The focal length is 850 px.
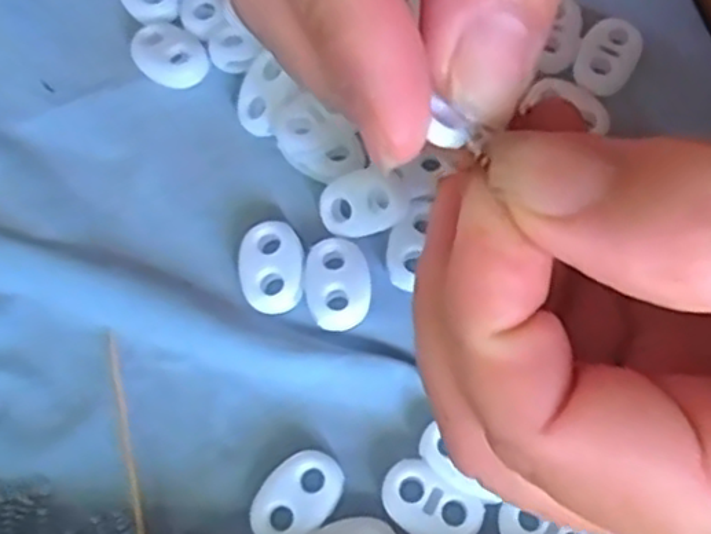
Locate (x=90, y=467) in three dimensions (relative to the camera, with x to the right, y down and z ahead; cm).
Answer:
(-5.9, 4.4, 19.0)

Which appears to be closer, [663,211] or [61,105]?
[663,211]

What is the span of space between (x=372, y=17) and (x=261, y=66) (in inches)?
3.88

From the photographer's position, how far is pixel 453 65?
12.5cm

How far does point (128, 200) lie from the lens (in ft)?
0.692

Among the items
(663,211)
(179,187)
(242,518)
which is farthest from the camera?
(179,187)

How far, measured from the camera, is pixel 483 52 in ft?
0.414

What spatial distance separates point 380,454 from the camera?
0.189 m

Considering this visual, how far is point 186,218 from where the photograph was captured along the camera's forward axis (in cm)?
20.9

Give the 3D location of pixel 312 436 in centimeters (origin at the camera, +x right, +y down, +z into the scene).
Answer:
(-1.0, 3.8, 19.1)

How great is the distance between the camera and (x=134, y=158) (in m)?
0.216

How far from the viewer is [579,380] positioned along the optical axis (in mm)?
120

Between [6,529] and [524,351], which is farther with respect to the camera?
[6,529]

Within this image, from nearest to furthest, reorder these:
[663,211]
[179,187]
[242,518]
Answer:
[663,211] → [242,518] → [179,187]

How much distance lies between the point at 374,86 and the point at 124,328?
10.7cm

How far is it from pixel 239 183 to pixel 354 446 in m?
0.070

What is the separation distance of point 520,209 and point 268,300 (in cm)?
9.0

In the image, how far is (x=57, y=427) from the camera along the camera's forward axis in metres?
0.193

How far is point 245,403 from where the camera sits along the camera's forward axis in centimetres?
19.5

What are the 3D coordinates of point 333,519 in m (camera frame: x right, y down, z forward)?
(-0.005, 0.054, 0.182)

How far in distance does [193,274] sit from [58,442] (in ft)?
0.156

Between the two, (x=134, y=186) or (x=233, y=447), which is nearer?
(x=233, y=447)

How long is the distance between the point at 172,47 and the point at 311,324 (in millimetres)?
80
